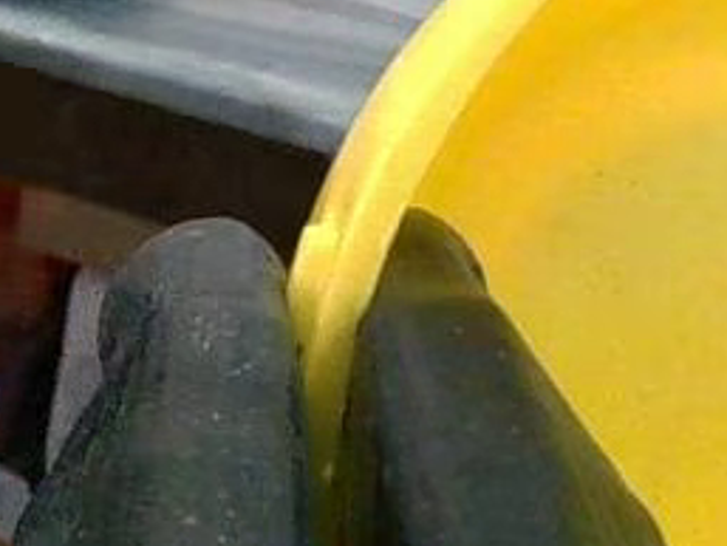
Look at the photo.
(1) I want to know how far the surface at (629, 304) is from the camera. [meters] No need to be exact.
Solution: 0.13
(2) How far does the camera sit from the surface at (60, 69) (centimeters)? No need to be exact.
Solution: 53
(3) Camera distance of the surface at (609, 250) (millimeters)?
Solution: 131
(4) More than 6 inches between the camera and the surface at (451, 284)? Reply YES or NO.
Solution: NO
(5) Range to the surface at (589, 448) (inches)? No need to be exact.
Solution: 3
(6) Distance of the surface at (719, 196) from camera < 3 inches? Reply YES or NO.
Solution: NO
